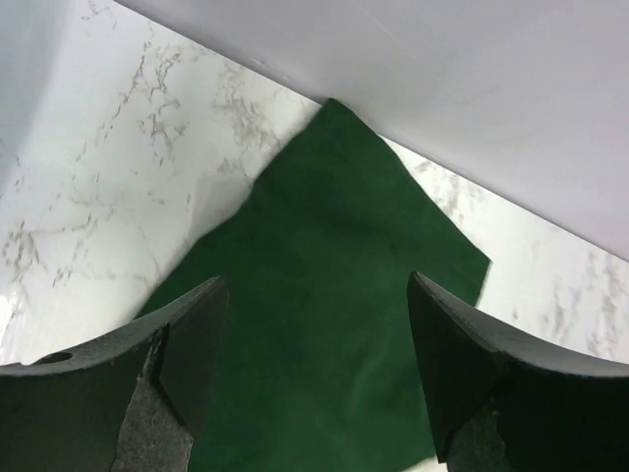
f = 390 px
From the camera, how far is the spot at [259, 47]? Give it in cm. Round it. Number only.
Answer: 19
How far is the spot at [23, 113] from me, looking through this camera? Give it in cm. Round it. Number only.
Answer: 16
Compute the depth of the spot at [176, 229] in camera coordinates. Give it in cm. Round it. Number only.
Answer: 19
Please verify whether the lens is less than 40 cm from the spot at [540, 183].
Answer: Yep.
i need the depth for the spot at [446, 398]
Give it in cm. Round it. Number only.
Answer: 10
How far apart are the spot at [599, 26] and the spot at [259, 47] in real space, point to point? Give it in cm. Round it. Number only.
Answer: 14
